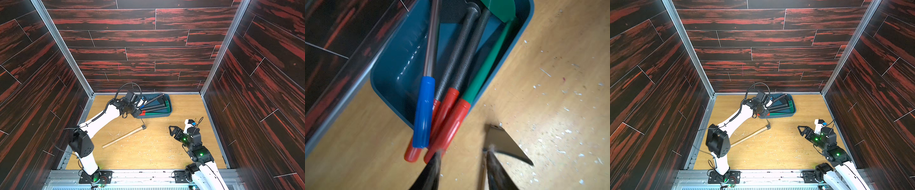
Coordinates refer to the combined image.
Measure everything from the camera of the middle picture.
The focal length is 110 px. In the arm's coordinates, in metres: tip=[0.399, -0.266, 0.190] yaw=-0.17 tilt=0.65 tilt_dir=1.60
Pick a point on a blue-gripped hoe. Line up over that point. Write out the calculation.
Blue-gripped hoe: at (424, 111)
Going straight down, the gripper lands at: (470, 129)
Offset right in the image: about -0.069 m
Offset up in the image: about 0.039 m
Image right, in the arm's axes = (cos(yaw), sin(yaw)) = (cos(-0.17), sin(-0.17)) = (0.986, -0.169)
Image up, in the arm's axes = (-sin(yaw), cos(yaw)) = (0.169, 0.986)
Move = offset right * image right + offset up * image up = -0.069 * (0.986, -0.169) + 0.039 * (0.169, 0.986) = (-0.061, 0.050) m
Goal = tip + move = (0.399, -0.266) + (-0.061, 0.050) = (0.338, -0.216) m
Length of the move = sqrt((-0.061)^2 + 0.050^2) = 0.079 m
Already lined up (within 0.02 m)? 0.079 >= 0.02, so no
